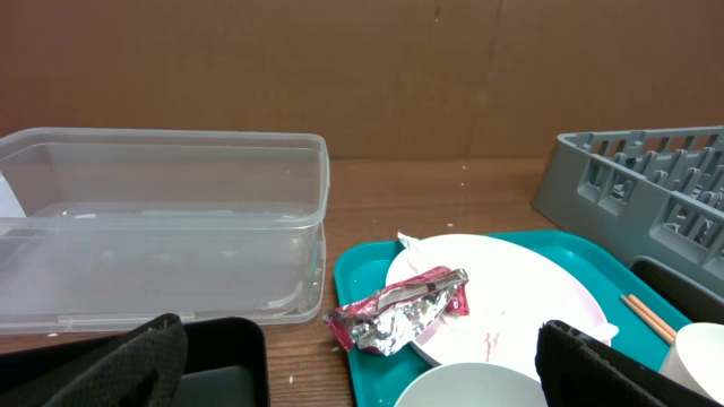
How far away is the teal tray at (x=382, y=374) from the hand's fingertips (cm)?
20.0 centimeters from the fingertips.
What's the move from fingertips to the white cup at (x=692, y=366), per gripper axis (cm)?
17.5 centimeters to the right, 8.9 centimeters down and 6.5 centimeters forward, gripper frame.
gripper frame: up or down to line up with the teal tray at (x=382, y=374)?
In gripper coordinates, pointing straight at the teal tray at (x=382, y=374) requires the gripper to move down.
